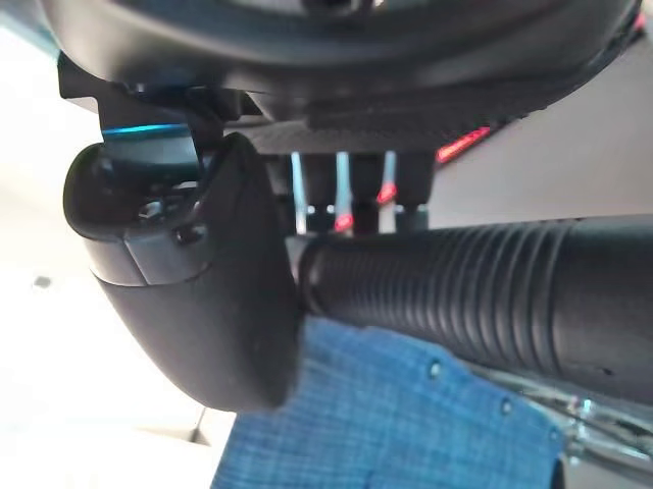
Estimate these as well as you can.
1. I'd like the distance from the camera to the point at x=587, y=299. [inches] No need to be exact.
2 inches.
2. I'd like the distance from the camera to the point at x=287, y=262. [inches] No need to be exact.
3 inches.
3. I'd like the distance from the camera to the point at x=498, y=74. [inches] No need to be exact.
2 inches.
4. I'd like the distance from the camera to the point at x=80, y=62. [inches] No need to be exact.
2 inches.
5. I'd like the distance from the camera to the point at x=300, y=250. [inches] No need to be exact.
4 inches.
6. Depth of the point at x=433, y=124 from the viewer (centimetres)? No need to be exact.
7 centimetres.
